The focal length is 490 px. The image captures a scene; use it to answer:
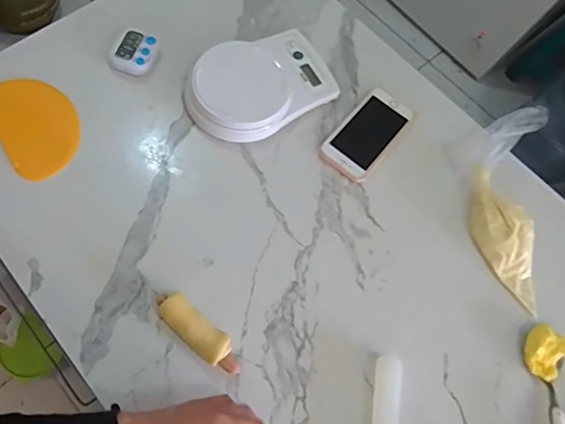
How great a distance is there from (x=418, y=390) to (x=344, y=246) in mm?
176

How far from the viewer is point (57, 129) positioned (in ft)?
1.83

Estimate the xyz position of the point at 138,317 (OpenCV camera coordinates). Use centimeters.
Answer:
(-16.3, 11.8, 52.6)

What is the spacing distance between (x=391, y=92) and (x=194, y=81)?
0.27 m

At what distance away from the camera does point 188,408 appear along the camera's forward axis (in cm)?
44.1

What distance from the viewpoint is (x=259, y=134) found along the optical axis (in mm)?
626

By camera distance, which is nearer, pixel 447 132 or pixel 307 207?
pixel 307 207

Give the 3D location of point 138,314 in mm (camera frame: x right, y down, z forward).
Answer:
(-162, 116, 527)

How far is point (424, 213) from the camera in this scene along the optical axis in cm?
64.6

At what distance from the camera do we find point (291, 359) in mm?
544

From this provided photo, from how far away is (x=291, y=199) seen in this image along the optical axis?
2.025ft

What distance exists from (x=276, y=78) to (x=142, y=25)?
0.20 metres

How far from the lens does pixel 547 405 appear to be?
0.58m

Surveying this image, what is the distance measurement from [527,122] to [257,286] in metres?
0.38

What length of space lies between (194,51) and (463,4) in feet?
4.59

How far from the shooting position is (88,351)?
498 mm

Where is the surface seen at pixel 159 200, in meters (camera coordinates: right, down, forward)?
(-0.152, -0.015, 0.583)

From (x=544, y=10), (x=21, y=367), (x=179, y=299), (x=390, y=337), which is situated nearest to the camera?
(x=179, y=299)

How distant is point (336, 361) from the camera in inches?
21.89

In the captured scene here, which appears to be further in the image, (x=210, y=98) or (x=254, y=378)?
(x=210, y=98)

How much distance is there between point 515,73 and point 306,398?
66.84 inches

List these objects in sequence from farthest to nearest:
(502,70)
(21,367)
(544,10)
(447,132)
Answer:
1. (502,70)
2. (544,10)
3. (21,367)
4. (447,132)

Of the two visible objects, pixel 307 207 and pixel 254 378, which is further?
pixel 307 207
